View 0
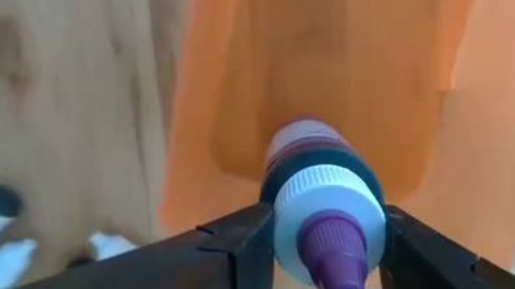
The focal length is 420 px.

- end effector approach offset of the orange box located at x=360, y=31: 10.1 centimetres
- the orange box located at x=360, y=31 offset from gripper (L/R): right by 2.0 centimetres
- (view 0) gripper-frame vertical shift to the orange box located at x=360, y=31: up by 3.9 centimetres
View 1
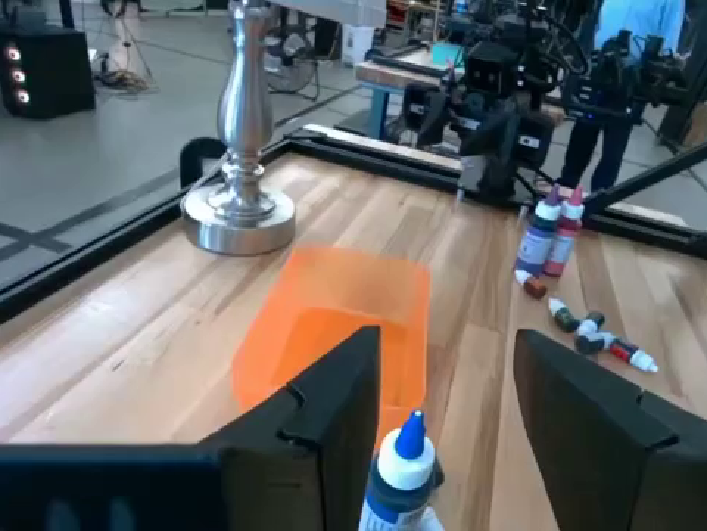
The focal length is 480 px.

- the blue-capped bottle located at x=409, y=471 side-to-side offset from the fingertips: left by 1.3 centimetres
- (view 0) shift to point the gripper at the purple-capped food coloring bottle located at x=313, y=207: left by 0.5 centimetres; up by 1.0 centimetres
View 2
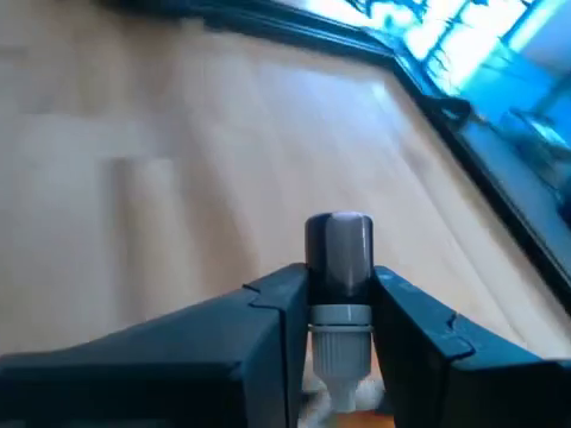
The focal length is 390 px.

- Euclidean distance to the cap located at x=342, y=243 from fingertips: 1.3 centimetres
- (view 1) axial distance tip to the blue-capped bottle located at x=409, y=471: 9.5 centimetres
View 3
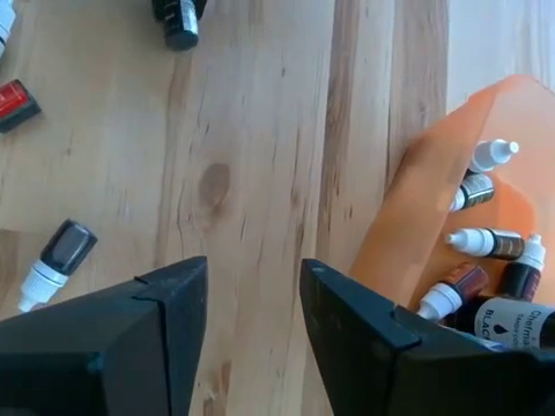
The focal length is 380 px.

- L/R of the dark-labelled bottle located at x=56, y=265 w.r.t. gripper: left
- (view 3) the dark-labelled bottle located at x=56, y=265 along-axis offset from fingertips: 6.3 centimetres
